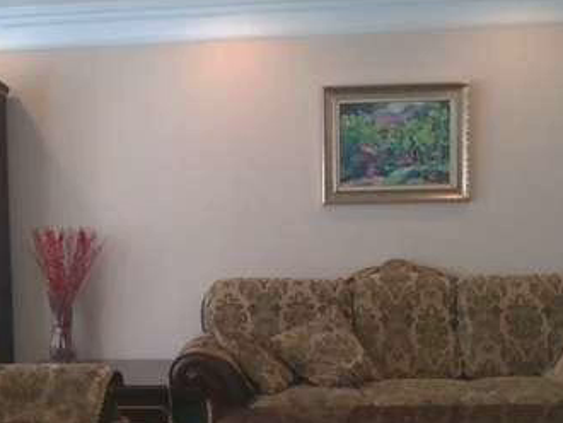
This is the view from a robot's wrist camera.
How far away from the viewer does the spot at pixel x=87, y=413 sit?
216 centimetres

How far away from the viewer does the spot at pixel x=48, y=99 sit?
377 centimetres

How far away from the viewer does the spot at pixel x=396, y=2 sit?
388 centimetres

